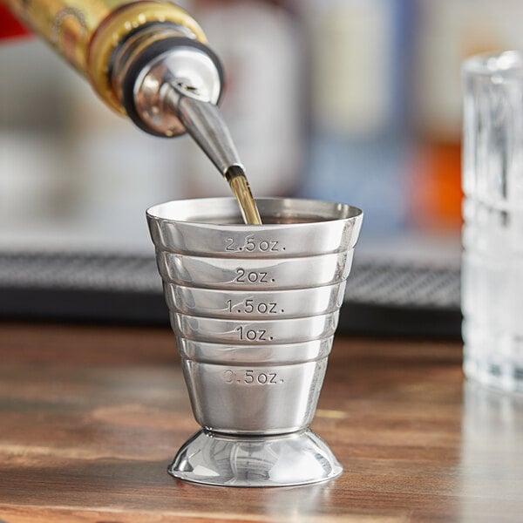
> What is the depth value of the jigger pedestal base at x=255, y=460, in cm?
Maybe 49.0 cm.
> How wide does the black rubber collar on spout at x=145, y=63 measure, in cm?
About 2.7 cm, judging by the image.
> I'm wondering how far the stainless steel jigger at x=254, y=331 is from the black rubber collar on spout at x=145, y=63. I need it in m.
~0.090 m
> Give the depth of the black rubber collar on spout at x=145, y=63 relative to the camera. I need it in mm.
It's 523 mm away.
